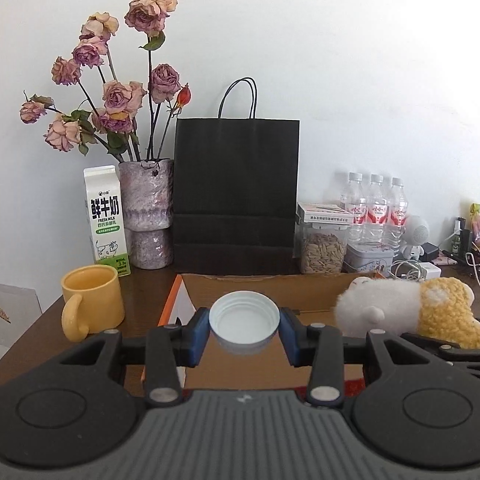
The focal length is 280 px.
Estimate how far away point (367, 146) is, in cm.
61.5
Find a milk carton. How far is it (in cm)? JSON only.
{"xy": [102, 184], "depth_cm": 47.9}
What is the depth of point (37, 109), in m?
0.40
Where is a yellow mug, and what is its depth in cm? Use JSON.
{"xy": [94, 305], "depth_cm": 34.0}
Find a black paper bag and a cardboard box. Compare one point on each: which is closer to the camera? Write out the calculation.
Black paper bag: at (235, 172), depth ~ 53.3 cm
Cardboard box: at (311, 295), depth ~ 43.0 cm
Compare the depths: 43.0 < 53.3
Closer to the camera: cardboard box
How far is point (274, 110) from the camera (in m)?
0.59
